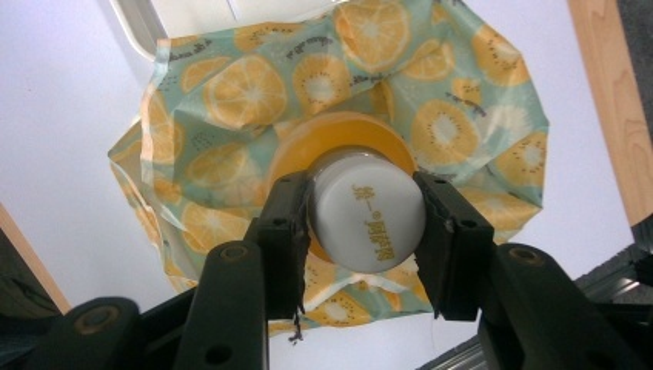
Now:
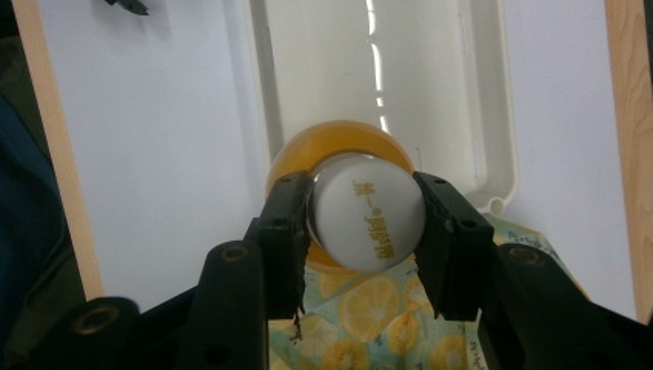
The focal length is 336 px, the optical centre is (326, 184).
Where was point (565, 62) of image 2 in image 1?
out of view
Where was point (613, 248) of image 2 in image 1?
[553, 24]
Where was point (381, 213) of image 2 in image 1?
moved
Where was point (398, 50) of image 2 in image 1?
out of view
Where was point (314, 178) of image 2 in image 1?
moved
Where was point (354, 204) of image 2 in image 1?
moved
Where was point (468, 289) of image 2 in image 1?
on the gripper
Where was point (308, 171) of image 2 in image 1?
moved
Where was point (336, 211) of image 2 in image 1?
moved
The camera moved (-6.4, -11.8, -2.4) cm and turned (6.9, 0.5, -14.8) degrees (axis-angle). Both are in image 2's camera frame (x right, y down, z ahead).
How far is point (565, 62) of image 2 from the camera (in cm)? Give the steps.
Match in image 1: out of view, so can't triangulate
Depth by eye ≈ 32.0 cm
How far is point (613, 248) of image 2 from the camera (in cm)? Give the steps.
Match in image 1: (553, 24)
Lens distortion: small
Corrected for the turn = (553, 24) rotated by (-6.9, -0.5, 14.8) degrees = (567, 130)
Parallax in y = 130 − 248 = -118 px
Pixels from centre = 130 − 184 = -54 px
Depth = (focal length × move down − pixels from centre × move ahead) / parallax = (336 × (-11.8) − (-54) × (-2.4)) / (-118) = (-3964.8 − 129.6) / (-118) = -4094.4 / (-118) = 34.7 cm
